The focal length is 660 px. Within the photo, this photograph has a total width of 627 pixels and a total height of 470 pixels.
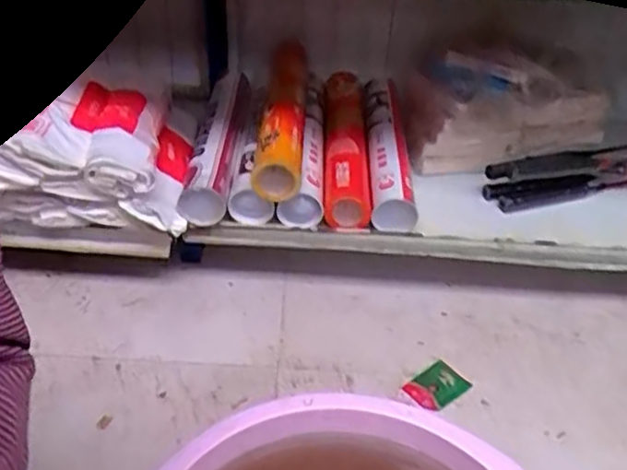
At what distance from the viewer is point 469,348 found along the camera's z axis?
897 mm

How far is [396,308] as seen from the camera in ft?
3.099

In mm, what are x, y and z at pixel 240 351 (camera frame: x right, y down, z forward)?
(-98, 156, 881)

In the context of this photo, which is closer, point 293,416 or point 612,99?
point 293,416

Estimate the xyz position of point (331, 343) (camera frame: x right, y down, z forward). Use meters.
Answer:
(0.024, 0.147, 0.891)

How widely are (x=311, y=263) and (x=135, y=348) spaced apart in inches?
11.47

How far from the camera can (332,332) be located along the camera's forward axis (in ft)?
2.980

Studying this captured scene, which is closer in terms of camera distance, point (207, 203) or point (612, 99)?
point (207, 203)

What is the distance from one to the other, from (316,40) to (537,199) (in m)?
0.452

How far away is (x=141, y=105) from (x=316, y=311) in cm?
37.7

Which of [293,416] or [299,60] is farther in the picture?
[299,60]

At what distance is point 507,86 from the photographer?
91.8cm

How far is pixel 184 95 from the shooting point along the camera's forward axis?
109.5 centimetres

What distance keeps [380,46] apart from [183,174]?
45.8cm

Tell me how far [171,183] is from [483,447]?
1.705 feet

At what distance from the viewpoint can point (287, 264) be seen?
3.285 feet

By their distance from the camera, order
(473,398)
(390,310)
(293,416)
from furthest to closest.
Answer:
1. (390,310)
2. (473,398)
3. (293,416)

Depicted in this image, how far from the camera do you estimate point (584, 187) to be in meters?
1.010

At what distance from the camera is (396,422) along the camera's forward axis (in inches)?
25.09

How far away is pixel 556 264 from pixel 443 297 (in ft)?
0.546

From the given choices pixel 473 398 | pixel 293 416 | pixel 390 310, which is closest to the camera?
pixel 293 416

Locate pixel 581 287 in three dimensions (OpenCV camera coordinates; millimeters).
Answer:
(414, 82, 1017)

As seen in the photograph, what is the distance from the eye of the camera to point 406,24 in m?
1.123
